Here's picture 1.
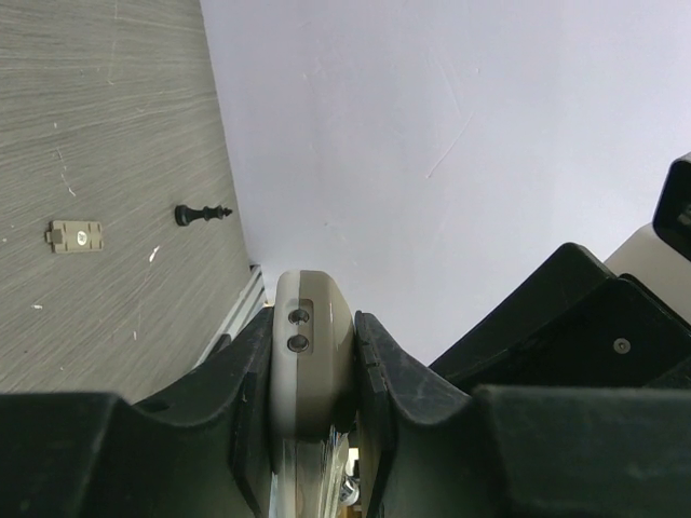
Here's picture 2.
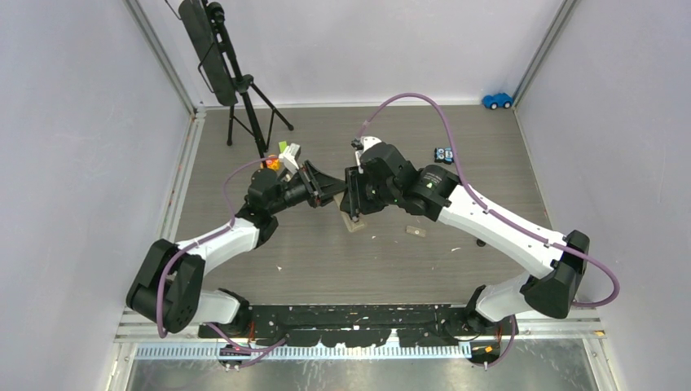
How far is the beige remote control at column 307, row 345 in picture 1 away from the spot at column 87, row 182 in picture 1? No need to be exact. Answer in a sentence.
The straight-line distance between the beige remote control at column 307, row 345 in picture 1 and the spot at column 87, row 182 in picture 1 is 34cm.
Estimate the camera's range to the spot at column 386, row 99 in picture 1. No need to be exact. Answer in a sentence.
The distance from the camera to the spot at column 386, row 99 in picture 1 is 70cm.
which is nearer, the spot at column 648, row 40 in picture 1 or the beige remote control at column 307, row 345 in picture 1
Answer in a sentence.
Between the beige remote control at column 307, row 345 in picture 1 and the spot at column 648, row 40 in picture 1, the nearer to the camera turns out to be the beige remote control at column 307, row 345 in picture 1.
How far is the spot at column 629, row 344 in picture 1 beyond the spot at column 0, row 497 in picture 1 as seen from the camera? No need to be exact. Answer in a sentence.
The spot at column 629, row 344 in picture 1 is farther from the camera than the spot at column 0, row 497 in picture 1 by 15cm.
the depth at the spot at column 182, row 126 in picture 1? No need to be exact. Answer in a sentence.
The spot at column 182, row 126 in picture 1 sits 56cm from the camera.
